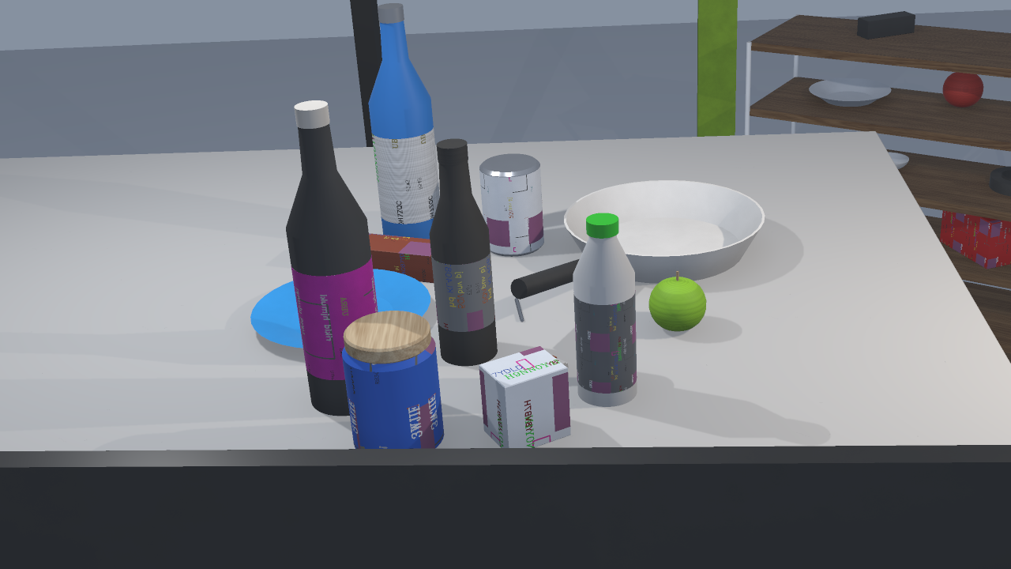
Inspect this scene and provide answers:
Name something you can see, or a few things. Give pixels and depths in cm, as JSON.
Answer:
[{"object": "jar", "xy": [392, 382], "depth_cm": 108.1}, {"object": "pan", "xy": [662, 231], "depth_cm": 155.7}]

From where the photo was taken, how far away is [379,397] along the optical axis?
1088 mm

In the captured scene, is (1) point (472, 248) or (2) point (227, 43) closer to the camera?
(1) point (472, 248)

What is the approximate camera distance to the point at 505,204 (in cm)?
149.1

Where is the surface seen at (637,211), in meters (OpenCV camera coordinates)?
(0.170, -0.094, 1.597)

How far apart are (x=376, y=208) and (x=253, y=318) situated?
368mm

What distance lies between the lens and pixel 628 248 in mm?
1515

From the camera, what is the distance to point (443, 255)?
4.043ft

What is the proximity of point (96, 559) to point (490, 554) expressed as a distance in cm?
28.0

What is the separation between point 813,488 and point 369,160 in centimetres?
119.6

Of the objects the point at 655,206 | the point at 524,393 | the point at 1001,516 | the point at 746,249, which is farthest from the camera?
the point at 655,206

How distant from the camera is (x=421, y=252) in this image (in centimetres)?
146.3

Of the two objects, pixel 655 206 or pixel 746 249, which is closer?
pixel 746 249

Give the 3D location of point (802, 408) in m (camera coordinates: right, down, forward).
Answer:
(0.279, 0.116, 1.168)

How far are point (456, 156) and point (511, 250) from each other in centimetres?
33.1

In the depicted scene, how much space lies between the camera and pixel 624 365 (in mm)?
1176

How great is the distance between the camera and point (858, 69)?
486.9cm

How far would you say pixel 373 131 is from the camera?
4.943 ft
